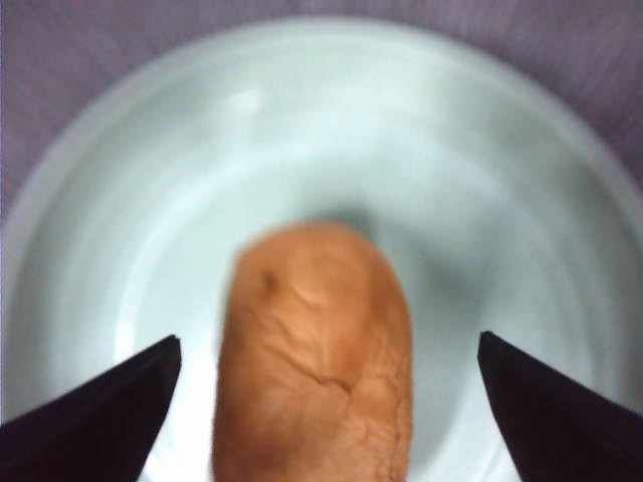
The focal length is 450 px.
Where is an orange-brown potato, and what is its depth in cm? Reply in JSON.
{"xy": [313, 389], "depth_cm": 9.8}
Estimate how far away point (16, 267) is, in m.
0.135
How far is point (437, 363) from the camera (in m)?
0.141
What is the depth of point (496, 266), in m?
0.139
